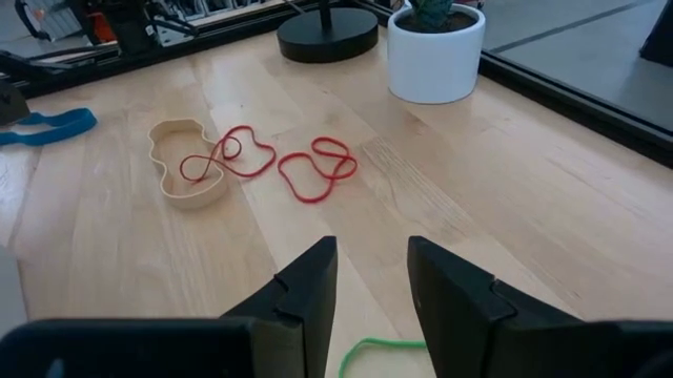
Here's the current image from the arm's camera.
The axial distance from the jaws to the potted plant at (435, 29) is 0.284 meters.
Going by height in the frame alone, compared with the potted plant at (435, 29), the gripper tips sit lower.
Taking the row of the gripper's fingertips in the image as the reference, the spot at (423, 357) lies below it.
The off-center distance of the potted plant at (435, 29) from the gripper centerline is 0.088 meters right.
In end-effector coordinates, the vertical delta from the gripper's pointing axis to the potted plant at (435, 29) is 0.089 meters up.
